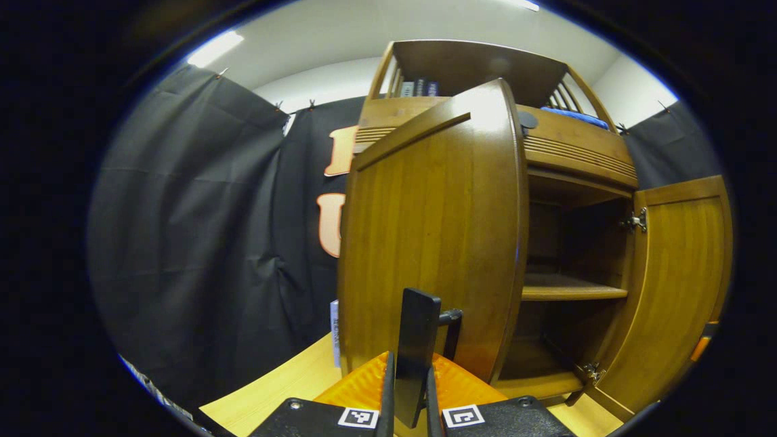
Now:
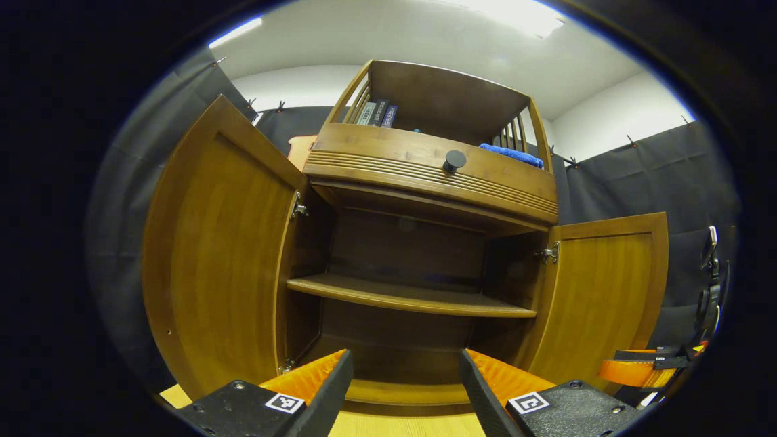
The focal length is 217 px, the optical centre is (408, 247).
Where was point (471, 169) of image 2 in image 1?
[543, 131]
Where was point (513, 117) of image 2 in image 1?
[558, 84]
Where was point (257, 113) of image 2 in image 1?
[288, 115]
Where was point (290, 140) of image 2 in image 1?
[331, 134]
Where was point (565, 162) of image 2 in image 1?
[617, 128]
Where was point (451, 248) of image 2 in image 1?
hidden
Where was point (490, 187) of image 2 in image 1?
[567, 149]
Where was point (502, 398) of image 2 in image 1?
on the gripper
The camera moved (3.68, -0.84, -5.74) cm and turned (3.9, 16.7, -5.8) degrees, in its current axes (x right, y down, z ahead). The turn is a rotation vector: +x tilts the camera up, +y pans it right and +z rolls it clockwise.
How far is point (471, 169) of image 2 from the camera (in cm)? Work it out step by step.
Match in image 1: (543, 131)
Lens distortion: too large to triangulate
Depth ≈ 40.0 cm
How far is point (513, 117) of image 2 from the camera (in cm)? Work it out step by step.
Match in image 1: (558, 84)
Lens distortion: too large to triangulate
Depth ≈ 64.1 cm
